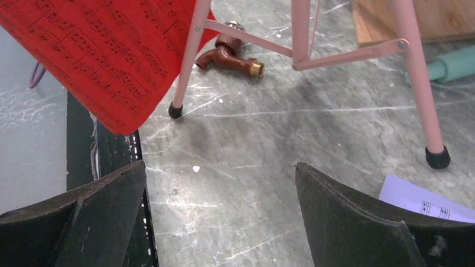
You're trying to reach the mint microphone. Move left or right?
To grasp the mint microphone, the jaws have to slide right.
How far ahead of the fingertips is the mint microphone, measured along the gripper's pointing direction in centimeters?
The along-axis distance from the fingertips to the mint microphone works out to 17.0 cm.
